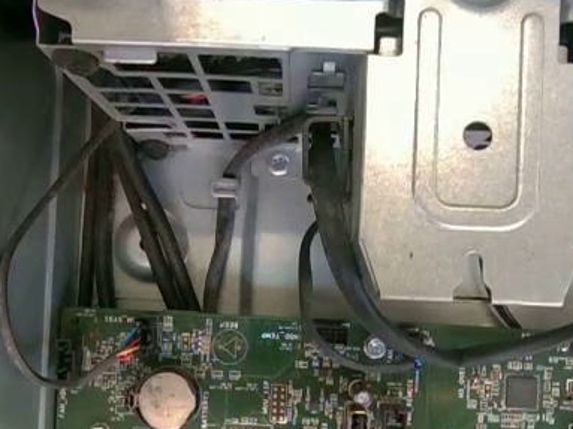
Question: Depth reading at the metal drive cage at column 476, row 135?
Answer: 5.1 in

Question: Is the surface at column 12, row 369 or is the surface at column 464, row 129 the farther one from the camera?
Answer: the surface at column 12, row 369

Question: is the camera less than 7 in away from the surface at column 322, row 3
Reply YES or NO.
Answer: YES

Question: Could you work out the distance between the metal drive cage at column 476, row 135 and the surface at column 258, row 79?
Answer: 2.2 in

